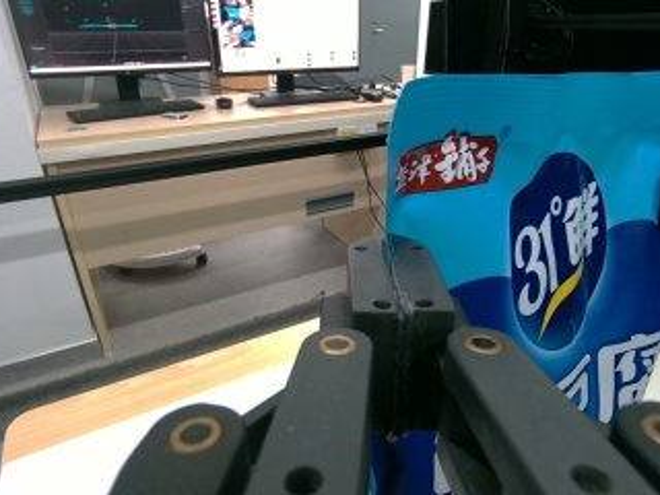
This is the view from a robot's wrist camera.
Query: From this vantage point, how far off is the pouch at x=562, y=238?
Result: Approximately 15.9 cm.
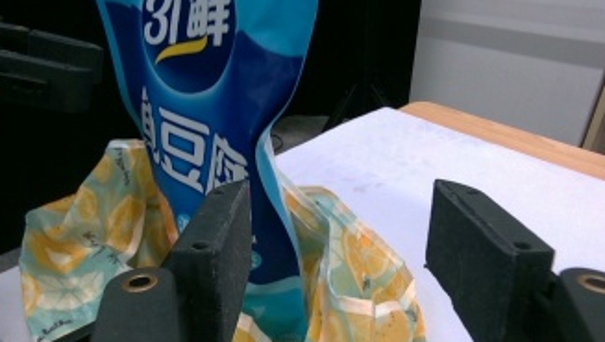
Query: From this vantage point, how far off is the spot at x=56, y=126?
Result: Approximately 113.4 cm.
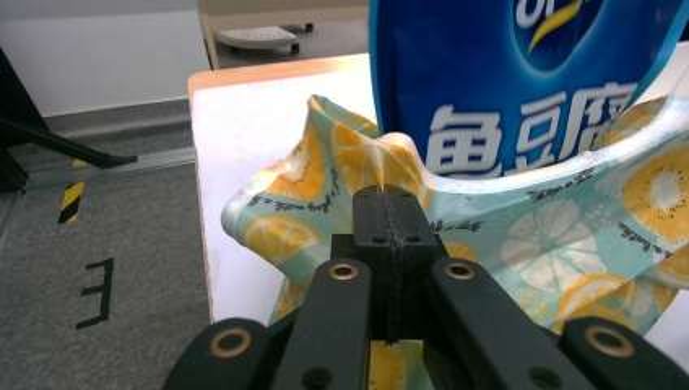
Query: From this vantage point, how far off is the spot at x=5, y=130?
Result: Approximately 105.6 cm.
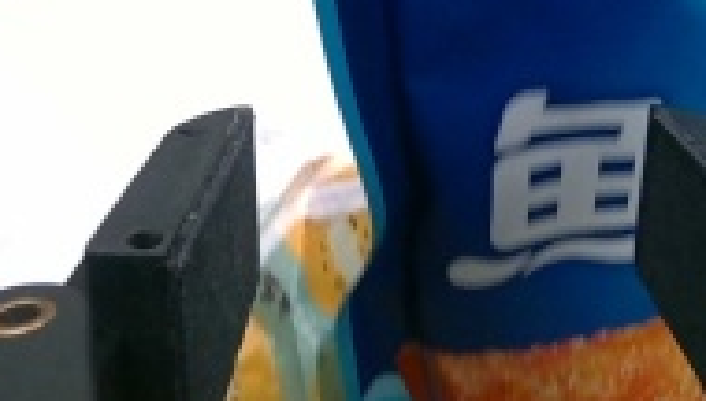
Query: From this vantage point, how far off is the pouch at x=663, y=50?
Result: Approximately 13.7 cm.
